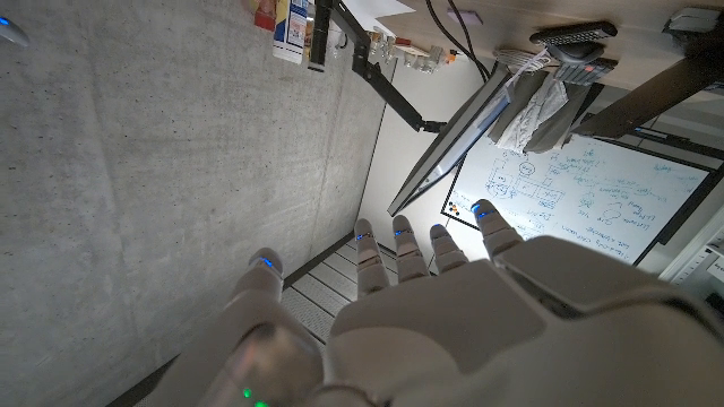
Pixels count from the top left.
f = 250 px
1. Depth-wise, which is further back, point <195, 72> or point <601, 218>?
Point <601, 218>
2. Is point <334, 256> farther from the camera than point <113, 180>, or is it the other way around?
Point <334, 256>
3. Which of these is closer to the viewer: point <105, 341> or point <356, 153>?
Point <105, 341>
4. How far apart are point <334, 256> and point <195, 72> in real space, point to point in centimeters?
169.3 centimetres
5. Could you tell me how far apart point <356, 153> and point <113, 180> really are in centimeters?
163.7 centimetres
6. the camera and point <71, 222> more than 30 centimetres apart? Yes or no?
Yes
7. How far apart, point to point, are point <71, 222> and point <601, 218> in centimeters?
249.2 centimetres
